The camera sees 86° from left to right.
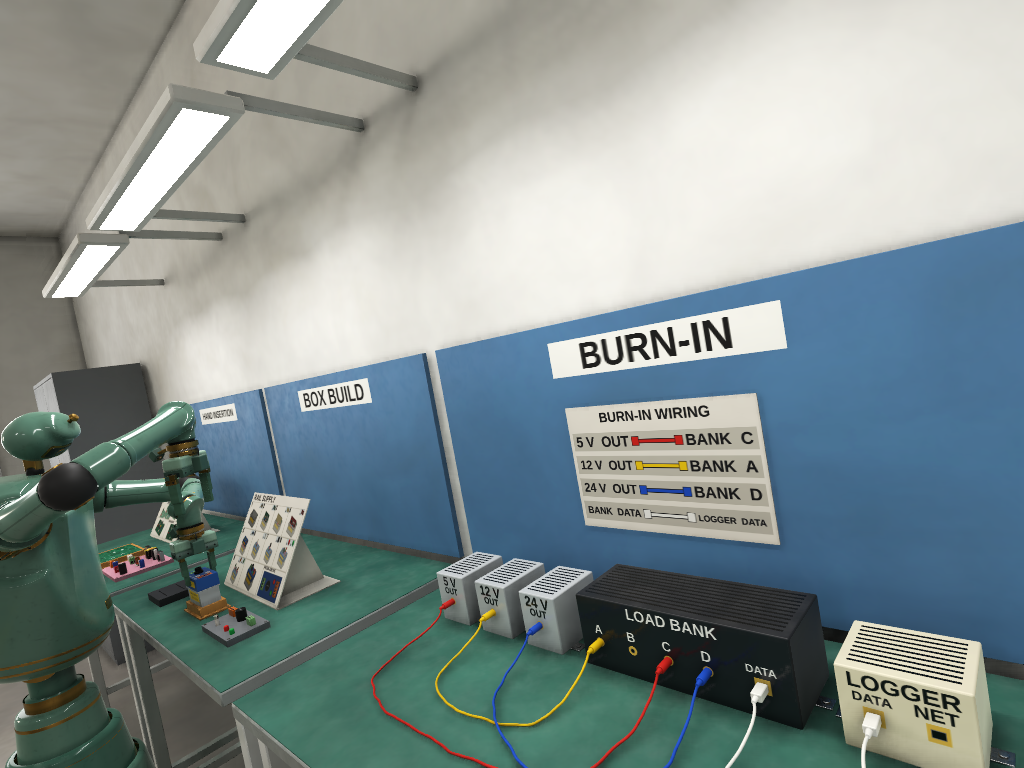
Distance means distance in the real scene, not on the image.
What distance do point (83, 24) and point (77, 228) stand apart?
2436mm

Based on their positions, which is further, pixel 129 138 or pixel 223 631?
pixel 129 138

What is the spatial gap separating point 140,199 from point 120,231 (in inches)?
22.16

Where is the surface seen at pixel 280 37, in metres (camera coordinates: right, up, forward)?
(-0.444, 0.665, 1.059)

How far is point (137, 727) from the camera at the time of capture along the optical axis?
8.598 ft

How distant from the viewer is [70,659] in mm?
1364

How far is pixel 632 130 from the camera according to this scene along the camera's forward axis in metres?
1.049

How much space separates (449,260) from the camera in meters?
1.452

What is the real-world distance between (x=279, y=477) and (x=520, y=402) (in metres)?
1.522

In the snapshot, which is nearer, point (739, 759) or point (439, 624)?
point (739, 759)

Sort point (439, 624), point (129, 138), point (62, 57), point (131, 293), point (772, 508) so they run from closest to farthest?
1. point (772, 508)
2. point (439, 624)
3. point (62, 57)
4. point (129, 138)
5. point (131, 293)

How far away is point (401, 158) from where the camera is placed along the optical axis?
151.7cm

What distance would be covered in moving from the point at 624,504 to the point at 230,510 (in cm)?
240.8

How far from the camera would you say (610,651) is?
952mm

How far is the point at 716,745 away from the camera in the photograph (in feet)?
2.454

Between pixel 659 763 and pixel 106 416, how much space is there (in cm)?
381.1

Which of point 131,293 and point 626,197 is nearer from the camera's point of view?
point 626,197

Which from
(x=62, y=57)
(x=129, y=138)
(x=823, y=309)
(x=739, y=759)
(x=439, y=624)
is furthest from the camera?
(x=129, y=138)

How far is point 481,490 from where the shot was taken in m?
1.484

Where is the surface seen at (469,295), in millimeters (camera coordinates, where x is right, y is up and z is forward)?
(-109, 228, 1422)

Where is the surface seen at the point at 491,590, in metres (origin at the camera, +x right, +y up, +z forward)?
(-0.042, -0.427, 1.143)

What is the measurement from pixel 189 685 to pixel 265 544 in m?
1.929

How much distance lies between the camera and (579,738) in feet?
2.652
